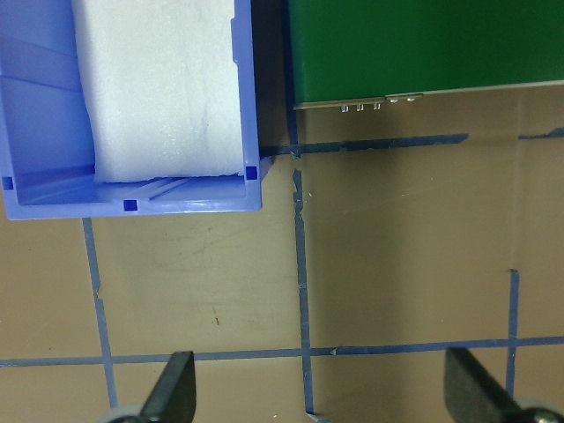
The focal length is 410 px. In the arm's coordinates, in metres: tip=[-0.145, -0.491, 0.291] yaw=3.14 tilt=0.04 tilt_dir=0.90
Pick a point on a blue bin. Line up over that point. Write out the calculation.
Blue bin: pixel (46, 132)
Going straight down, the gripper lands at: (303, 226)
Error right in the image ≈ -0.221 m
Error up in the image ≈ 0.104 m
Image right, in the arm's axes = (cos(yaw), sin(yaw)) = (cos(3.14), sin(3.14)) = (-1.000, 0.002)
Image up, in the arm's axes = (-sin(yaw), cos(yaw)) = (-0.002, -1.000)
Move = error right × image right + error up × image up = -0.221 × (-1.000, 0.002) + 0.104 × (-0.002, -1.000) = (0.221, -0.104) m
New position = tip + move = (-0.145, -0.491) + (0.221, -0.104) = (0.076, -0.595) m
Distance to move = √(0.221² + (-0.104)²) = 0.244 m
Already lined up (within 0.02 m)? 0.244 ≥ 0.02, so no
